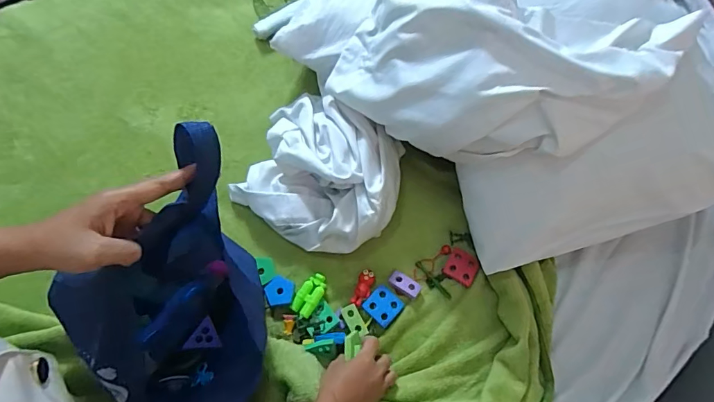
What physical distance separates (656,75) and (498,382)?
0.472 meters

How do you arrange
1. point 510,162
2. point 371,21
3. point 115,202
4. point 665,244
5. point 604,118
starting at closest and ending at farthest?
point 115,202, point 604,118, point 510,162, point 371,21, point 665,244

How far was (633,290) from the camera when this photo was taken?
764 mm

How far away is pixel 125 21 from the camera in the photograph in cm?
92.3

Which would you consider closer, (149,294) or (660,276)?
(149,294)

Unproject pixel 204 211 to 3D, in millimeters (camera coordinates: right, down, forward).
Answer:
(-157, 10, 457)

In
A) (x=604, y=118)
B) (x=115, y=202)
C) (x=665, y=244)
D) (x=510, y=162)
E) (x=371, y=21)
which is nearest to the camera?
(x=115, y=202)

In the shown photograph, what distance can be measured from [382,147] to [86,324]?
1.712ft

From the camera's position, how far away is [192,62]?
889 millimetres

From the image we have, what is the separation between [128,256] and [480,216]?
19.05 inches

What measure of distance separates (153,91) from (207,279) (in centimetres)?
40.5

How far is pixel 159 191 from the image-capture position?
0.403 metres

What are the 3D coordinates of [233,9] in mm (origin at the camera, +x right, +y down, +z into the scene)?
(-257, -398, 925)

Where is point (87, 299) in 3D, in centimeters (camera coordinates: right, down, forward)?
(-39.4, 14.4, 65.2)

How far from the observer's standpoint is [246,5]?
92.7 cm

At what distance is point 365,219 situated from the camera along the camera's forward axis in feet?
2.288

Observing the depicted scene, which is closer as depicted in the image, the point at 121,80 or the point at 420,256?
the point at 420,256

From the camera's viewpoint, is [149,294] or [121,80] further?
[121,80]

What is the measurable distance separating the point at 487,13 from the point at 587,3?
16.2 cm

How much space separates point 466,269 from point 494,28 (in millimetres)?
376

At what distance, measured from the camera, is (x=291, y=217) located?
0.726m

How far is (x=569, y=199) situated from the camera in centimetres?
65.9

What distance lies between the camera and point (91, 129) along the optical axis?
2.691 feet
